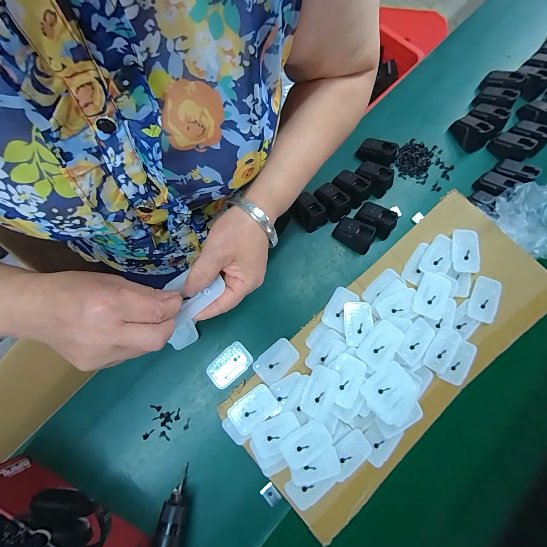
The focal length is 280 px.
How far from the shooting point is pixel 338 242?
0.51 metres

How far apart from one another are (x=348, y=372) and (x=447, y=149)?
0.47m

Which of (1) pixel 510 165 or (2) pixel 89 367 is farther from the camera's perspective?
(1) pixel 510 165

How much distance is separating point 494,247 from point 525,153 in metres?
0.20

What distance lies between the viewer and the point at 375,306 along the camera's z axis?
45.1cm

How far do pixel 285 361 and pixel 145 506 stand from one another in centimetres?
28.7

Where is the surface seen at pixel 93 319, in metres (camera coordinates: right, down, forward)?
(-0.125, 0.032, 0.196)

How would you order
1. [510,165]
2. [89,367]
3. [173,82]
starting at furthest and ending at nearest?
[510,165], [89,367], [173,82]

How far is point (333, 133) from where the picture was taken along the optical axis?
0.28 meters

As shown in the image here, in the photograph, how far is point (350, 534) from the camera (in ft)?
1.37

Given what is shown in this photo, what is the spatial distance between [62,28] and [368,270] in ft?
1.48

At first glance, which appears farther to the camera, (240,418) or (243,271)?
(240,418)

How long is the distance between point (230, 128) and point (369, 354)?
1.173 ft

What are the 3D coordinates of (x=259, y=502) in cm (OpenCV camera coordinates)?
(-2.0, 32.8, 40.3)

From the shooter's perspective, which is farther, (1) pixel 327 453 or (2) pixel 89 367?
(1) pixel 327 453

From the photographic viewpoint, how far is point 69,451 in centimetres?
42.5

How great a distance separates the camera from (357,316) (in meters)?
0.45

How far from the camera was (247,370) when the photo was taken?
1.462 feet

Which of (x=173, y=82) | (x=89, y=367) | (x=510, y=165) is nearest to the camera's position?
(x=173, y=82)

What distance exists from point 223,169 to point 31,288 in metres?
0.17

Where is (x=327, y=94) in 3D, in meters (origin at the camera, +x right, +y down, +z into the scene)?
(0.051, -0.170, 0.268)

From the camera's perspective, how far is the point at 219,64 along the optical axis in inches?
6.87

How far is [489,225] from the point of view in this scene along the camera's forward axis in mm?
455
